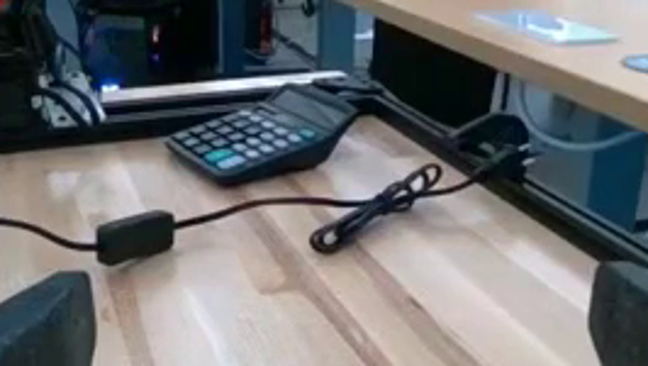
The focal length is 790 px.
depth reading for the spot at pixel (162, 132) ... 76 centimetres
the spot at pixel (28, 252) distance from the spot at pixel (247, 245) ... 15 centimetres
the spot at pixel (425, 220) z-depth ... 59 centimetres
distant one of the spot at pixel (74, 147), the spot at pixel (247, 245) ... The spot at pixel (74, 147)
